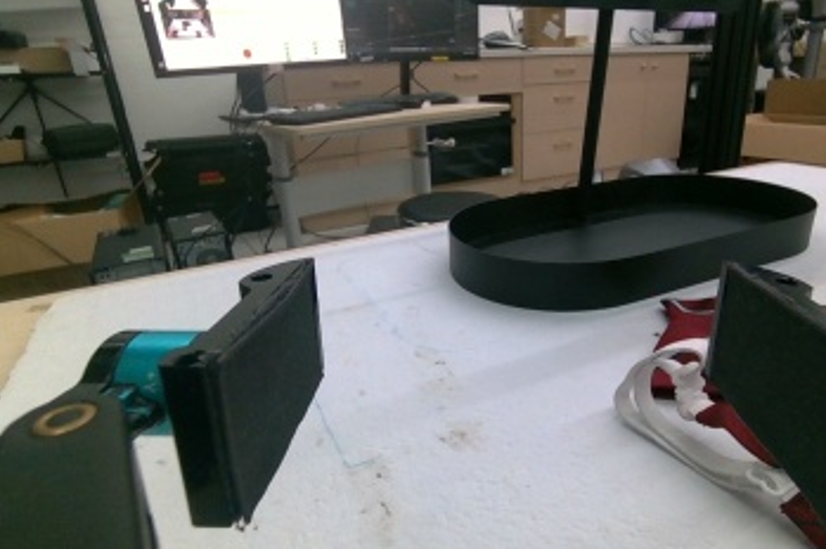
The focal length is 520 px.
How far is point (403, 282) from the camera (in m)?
0.349
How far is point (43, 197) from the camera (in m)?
2.431
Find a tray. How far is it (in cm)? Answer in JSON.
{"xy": [583, 247], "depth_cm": 39.9}
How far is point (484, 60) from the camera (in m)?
2.685
